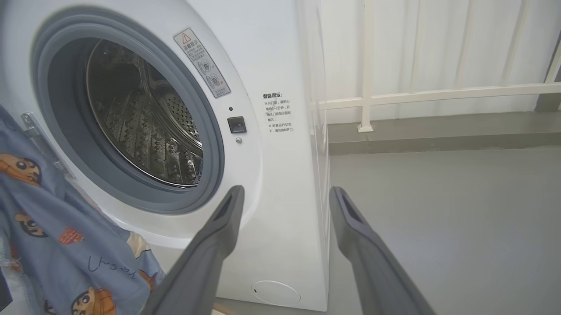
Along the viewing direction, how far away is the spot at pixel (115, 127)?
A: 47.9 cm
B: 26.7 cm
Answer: A
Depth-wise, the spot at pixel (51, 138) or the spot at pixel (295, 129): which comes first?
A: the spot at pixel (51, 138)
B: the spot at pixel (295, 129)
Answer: B
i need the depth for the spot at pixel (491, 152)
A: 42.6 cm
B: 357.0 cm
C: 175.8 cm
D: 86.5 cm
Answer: D
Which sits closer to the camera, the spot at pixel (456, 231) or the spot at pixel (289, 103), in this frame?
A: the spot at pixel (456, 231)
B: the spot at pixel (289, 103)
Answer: B
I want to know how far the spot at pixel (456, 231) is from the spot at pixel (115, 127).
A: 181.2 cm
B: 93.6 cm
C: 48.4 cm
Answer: B
